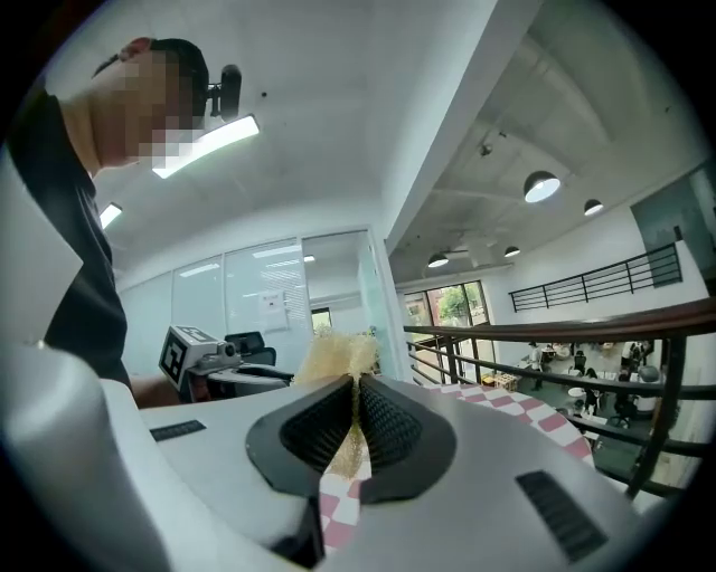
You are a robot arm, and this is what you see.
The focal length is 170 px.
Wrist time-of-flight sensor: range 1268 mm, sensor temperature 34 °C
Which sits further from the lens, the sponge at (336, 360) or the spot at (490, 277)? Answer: The spot at (490, 277)
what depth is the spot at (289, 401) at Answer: Approximately 0.06m
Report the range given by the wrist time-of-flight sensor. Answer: The wrist time-of-flight sensor gives a range of 1268 mm.
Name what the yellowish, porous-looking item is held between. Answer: The black gripper jaws
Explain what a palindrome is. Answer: A palindrome is a word or phrase that reads the same forwards and backwards, such as "level".
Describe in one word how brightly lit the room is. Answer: Bright
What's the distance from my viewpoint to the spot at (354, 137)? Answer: Approximately 1.62m
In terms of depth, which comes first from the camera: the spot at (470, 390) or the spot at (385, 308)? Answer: The spot at (470, 390)
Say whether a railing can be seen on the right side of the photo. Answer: Yes, a dark railing.
